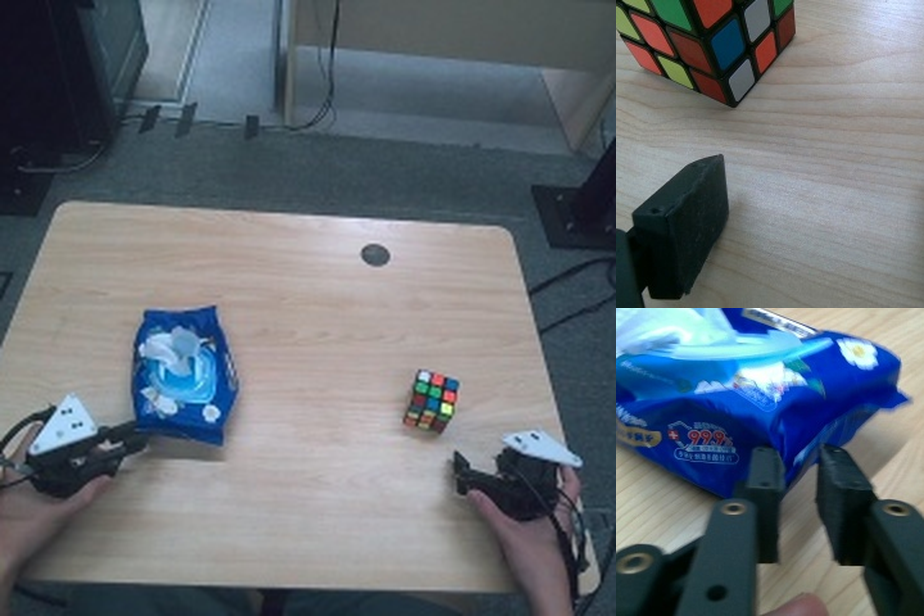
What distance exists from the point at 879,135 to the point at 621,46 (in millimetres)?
140

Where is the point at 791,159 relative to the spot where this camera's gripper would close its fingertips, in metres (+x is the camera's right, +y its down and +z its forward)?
(-0.017, -0.004, 0.004)

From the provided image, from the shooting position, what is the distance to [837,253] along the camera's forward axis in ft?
0.307

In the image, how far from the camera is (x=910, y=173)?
0.103m

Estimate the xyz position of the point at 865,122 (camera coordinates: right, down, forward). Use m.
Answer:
(0.042, -0.014, 0.117)

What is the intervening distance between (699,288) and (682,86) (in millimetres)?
90

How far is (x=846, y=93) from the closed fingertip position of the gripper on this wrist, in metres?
0.040

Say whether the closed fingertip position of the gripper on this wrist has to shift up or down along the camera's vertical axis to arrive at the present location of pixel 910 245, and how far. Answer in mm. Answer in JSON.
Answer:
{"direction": "down", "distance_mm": 26}

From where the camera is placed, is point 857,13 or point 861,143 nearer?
point 861,143

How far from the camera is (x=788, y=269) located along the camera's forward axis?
93mm

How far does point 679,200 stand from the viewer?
6.8cm

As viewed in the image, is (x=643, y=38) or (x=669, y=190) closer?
(x=669, y=190)

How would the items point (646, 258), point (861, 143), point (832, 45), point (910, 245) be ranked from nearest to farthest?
point (646, 258)
point (910, 245)
point (861, 143)
point (832, 45)

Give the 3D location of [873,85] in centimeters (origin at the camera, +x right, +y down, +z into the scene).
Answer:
(4.9, -3.3, 12.7)

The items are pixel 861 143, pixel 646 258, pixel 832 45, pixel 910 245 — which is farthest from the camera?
pixel 832 45

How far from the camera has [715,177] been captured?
85 millimetres

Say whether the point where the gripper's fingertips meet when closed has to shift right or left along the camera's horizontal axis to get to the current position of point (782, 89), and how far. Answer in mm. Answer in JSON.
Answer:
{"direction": "left", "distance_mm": 20}

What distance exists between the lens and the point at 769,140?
0.119m

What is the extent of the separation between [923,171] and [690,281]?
8.9cm

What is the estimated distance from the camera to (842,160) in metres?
0.110

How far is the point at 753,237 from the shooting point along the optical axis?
10.0cm

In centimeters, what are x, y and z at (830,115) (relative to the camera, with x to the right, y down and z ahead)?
(2.7, -1.7, 12.1)

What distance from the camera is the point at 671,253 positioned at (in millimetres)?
65

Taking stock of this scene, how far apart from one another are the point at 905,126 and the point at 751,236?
0.256 feet

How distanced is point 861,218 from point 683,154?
0.249 ft

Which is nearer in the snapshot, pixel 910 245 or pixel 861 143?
pixel 910 245
